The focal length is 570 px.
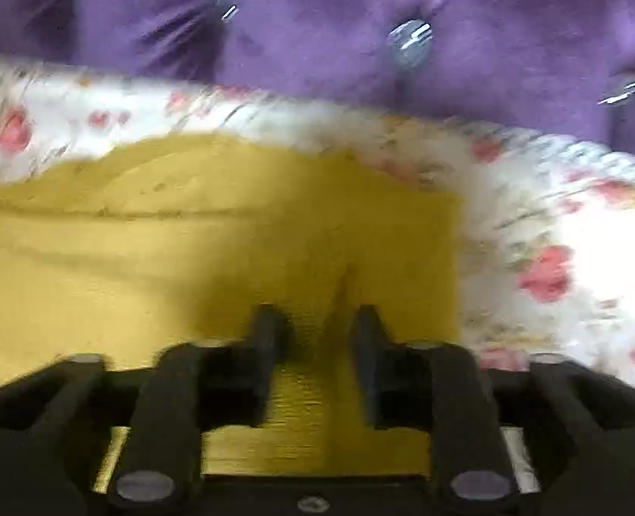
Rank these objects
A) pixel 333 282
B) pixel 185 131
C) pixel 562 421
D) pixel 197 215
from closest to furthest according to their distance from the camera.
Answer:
pixel 562 421
pixel 333 282
pixel 197 215
pixel 185 131

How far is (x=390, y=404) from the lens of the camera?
0.10m

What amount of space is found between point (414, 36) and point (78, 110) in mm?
156

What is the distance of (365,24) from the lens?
0.23m

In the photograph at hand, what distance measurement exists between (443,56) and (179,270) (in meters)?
0.14

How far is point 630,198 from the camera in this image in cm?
20.6

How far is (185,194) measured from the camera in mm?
215

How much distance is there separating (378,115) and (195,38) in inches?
4.14

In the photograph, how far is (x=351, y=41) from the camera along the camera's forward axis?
0.23 m

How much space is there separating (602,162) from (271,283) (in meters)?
0.15

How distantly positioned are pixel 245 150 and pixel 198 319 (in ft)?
0.24

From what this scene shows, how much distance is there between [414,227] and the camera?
198 millimetres

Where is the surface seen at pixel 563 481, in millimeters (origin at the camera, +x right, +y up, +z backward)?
(28, -26, -58)

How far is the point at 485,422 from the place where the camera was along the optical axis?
7.4cm

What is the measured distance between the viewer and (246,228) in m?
0.20

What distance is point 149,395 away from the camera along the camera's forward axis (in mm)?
82

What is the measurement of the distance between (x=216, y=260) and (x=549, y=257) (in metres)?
0.12

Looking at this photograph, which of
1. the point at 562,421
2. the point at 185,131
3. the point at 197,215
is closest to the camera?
the point at 562,421

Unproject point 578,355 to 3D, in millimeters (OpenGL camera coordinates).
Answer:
(94, -37, -190)

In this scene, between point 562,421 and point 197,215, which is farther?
point 197,215

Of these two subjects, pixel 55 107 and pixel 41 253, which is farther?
pixel 55 107

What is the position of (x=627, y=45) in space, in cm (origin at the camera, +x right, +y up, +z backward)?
(12.6, 8.2, -19.4)

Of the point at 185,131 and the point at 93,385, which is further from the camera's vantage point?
the point at 185,131
